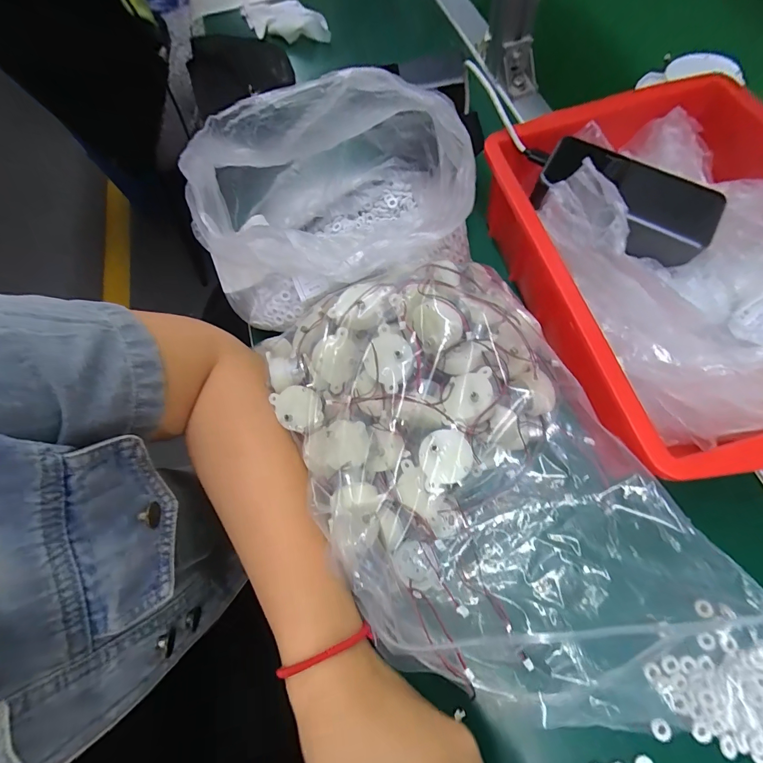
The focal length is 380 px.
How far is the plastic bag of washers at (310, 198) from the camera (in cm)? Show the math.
Edge pixels: (198, 239), (469, 135)
Real span ~ 21.7 cm
Apparent span = sqrt((469 - 198)**2 + (239 - 135)**2) = 290 px
Depth = focal length * real span / apparent span = 380 * 21.7 / 290 = 28.4 cm
